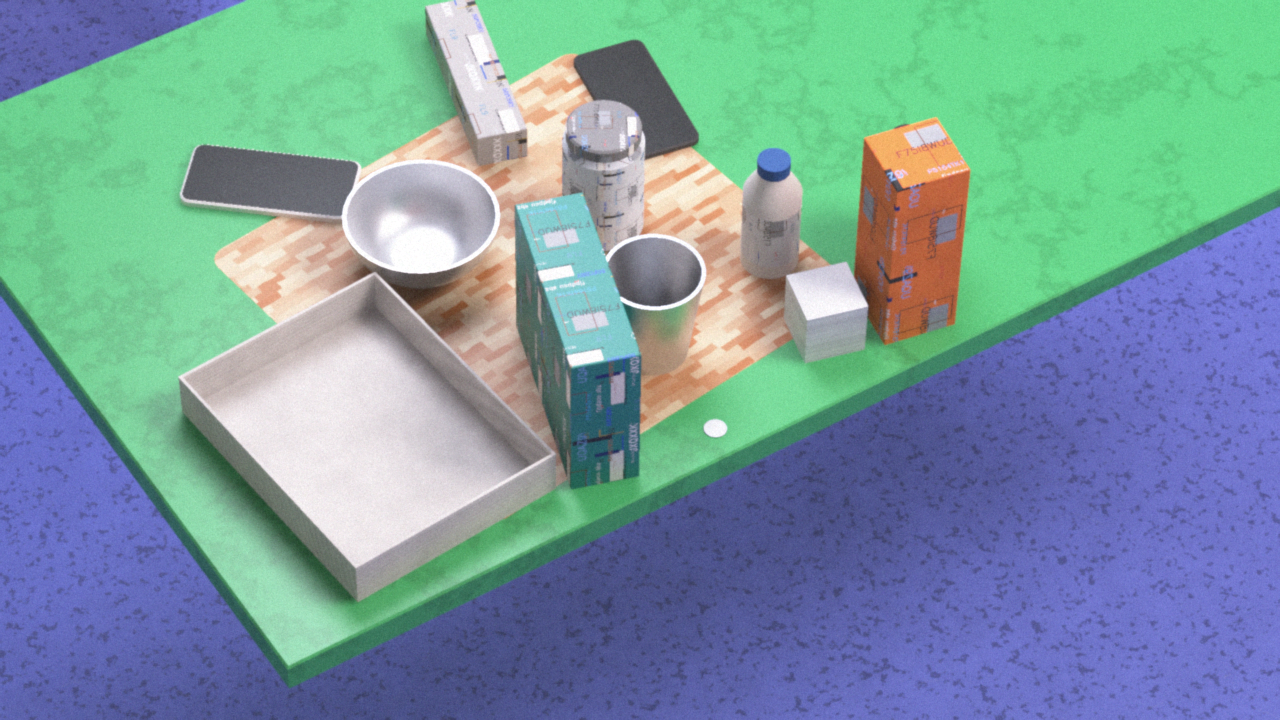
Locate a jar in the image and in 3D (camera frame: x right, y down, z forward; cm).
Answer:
(606, 167), at (-3.0, -17.1, 365.1)

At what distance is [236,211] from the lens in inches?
148.06

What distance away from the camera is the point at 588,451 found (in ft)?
11.524

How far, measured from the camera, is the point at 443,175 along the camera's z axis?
3737 millimetres

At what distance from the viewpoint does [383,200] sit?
373.6 cm

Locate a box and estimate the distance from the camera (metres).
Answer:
(911, 229), 3.560 metres

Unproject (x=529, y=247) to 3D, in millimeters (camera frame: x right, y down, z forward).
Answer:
(-94, -96, 3522)

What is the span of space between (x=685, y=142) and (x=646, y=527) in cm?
73.4

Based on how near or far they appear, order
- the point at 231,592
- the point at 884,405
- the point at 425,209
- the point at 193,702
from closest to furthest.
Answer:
the point at 231,592 → the point at 425,209 → the point at 193,702 → the point at 884,405

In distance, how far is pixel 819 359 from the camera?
3.649 metres

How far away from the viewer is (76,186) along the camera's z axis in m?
3.783

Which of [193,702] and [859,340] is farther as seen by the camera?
[193,702]

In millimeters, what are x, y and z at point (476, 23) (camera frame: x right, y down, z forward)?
(-154, -317, 3881)

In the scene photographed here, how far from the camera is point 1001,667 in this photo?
4.323 m

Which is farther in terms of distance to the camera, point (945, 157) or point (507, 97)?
point (507, 97)

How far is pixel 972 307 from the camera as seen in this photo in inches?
145.46

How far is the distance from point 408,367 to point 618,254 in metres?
0.212

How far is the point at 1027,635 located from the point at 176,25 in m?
1.339

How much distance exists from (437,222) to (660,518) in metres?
0.794
